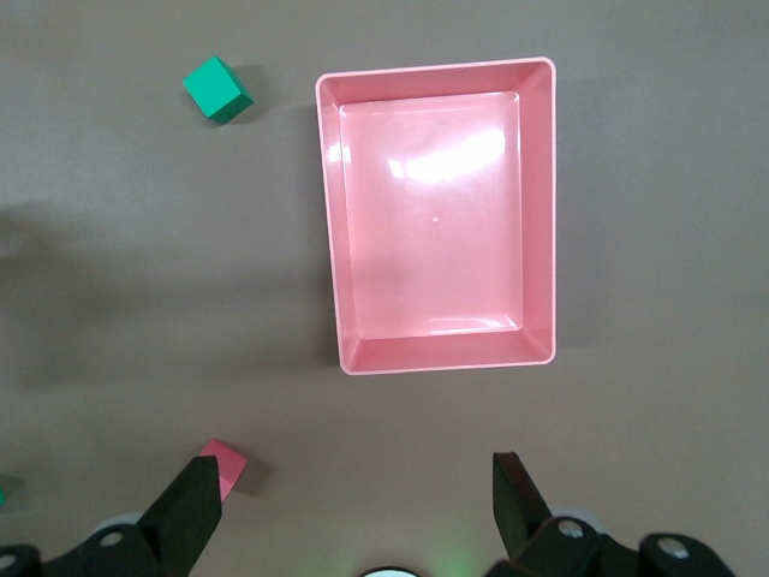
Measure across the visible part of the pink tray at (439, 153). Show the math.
Actual size ≈ 32.5 cm
Opposite edges: (434, 67), (457, 368)
Size in the image = √((457 − 434)² + (368 − 67)²) = 302 px
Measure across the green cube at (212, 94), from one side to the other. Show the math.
Actual size ≈ 5.3 cm
Opposite edges: (198, 105), (236, 77)
Size in the image = √((236 − 198)² + (105 − 77)²) = 47 px
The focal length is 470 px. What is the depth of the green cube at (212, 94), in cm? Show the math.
Depth = focal length × actual size ÷ size in the image = 470 × 5.3 ÷ 47 = 53.0 cm
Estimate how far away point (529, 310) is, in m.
0.590
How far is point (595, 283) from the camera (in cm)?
60.0
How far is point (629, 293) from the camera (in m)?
0.602
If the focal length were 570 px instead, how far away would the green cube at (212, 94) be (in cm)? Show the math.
Depth = focal length × actual size ÷ size in the image = 570 × 5.3 ÷ 47 = 64.3 cm
